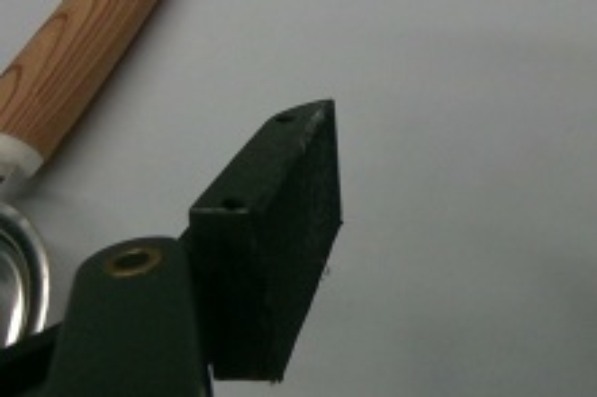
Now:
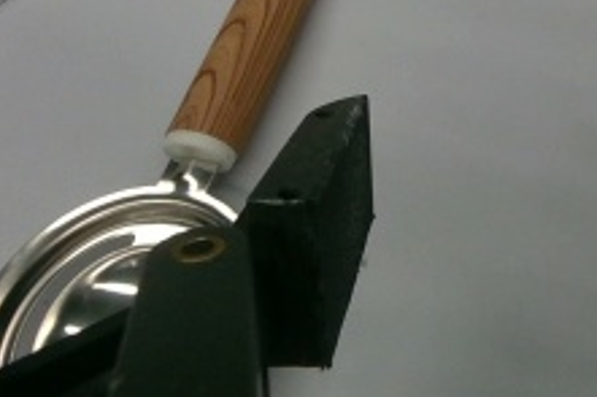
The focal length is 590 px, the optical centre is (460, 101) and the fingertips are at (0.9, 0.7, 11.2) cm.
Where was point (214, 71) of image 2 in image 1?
[22, 66]
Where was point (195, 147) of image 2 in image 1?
out of view
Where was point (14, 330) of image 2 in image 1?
out of view
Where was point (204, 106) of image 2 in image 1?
[2, 103]
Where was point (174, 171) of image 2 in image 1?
out of view
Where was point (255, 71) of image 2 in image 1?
[71, 67]
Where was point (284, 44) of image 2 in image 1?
[118, 40]
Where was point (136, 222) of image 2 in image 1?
out of view
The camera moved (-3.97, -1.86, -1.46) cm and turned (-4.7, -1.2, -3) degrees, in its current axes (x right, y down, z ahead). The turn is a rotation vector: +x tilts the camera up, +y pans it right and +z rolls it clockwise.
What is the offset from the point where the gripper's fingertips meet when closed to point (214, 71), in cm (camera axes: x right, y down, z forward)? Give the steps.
In image 1: (22, 66)
Lens distortion: small
Without the rotation = (22, 66) rotated by (4.7, 1.2, 3) degrees = (40, -5)
Disparity in x = 40 - 214 = -174 px
Pixels from centre = 40 - 460 = -420 px
Depth = (focal length * move right - pixels from centre * move ahead) / disparity = (590 * (-3.97) - (-420) * (-1.46)) / (-174) = (-2342.3 - 613.2) / (-174) = -2955.5 / (-174) = 17.0 cm
Right of the camera = (x - centre x) * depth / focal length = (214 - 460) * 17.0 / 590 = -7.1 cm
Down from the camera = (y - centre y) * depth / focal length = (71 - 101) * 17.0 / 590 = -0.9 cm
Offset = (right, down, depth) - fingertips = (-7.1, -0.9, 17.0) - (0.9, 0.7, 11.2) = (-8.0, -1.6, 5.8) cm
If I closed now, would that point be between the fingertips? no
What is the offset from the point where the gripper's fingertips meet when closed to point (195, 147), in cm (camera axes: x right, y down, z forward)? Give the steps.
In image 1: out of view, so can't triangulate
Depth ≈ 15.6 cm
Right of the camera = (x - centre x) * depth / focal length = (195 - 460) * 15.6 / 590 = -7.0 cm
Down from the camera = (y - centre y) * depth / focal length = (147 - 101) * 15.6 / 590 = 1.2 cm
Offset = (right, down, depth) - fingertips = (-7.0, 1.2, 15.6) - (0.9, 0.7, 11.2) = (-7.9, 0.5, 4.4) cm
If I closed now, would that point be between the fingertips? no
